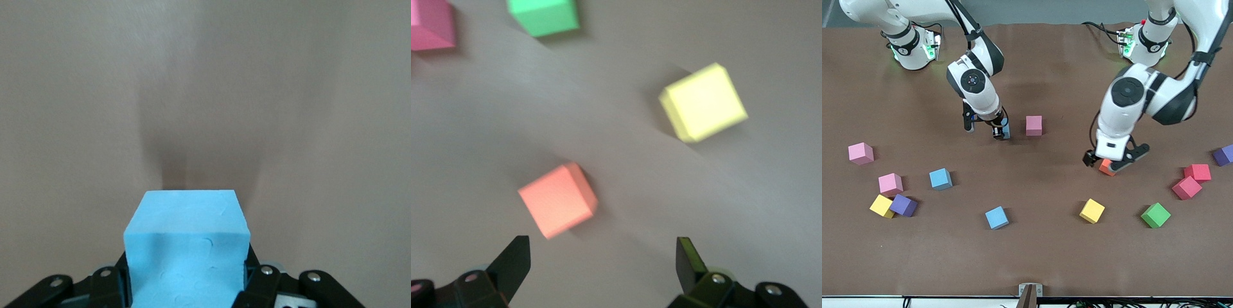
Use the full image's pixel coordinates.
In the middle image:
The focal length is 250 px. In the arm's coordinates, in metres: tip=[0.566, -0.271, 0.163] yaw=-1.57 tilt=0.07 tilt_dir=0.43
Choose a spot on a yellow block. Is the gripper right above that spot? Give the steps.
Yellow block: at (702, 102)
Going straight down, the gripper lands at: (615, 200)
Gap right in the picture ≈ 0.099 m
Gap up in the picture ≈ 0.116 m
Picture right, in the arm's axes = (cos(yaw), sin(yaw)) = (cos(-1.57), sin(-1.57)) = (0.001, -1.000)
Picture up, in the arm's axes = (-sin(yaw), cos(yaw)) = (1.000, 0.001)
Move = gap right × picture right + gap up × picture up = 0.099 × (0.001, -1.000) + 0.116 × (1.000, 0.001) = (0.116, -0.099) m
Target = tip + move = (0.566, -0.271) + (0.116, -0.099) = (0.682, -0.370) m
Distance to move = √(0.116² + (-0.099)²) = 0.153 m
Lined up (within 0.02 m)? 0.153 ≥ 0.02, so no
